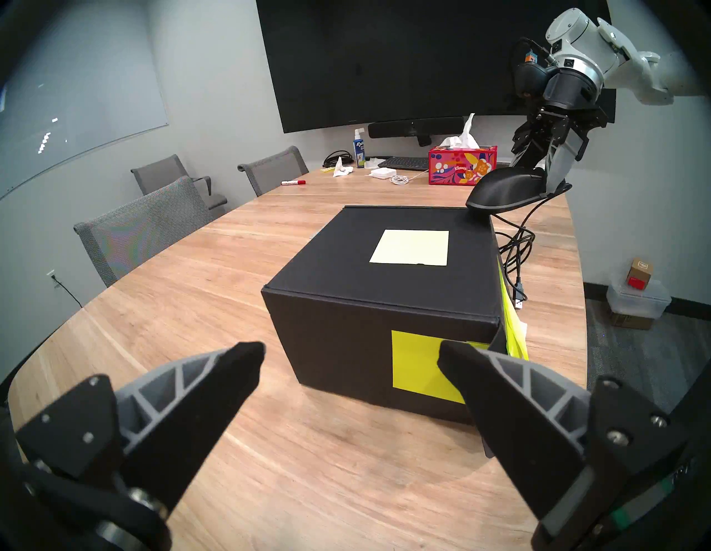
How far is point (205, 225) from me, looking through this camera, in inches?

Approx. 39.4 inches.

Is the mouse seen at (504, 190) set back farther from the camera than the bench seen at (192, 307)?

No.

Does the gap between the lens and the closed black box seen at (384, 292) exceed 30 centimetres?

No.

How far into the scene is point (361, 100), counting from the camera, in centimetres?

Approx. 128.0 centimetres.

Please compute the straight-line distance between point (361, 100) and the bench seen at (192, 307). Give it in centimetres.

Approx. 125.6 centimetres.

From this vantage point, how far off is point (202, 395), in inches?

Approx. 2.9 inches.

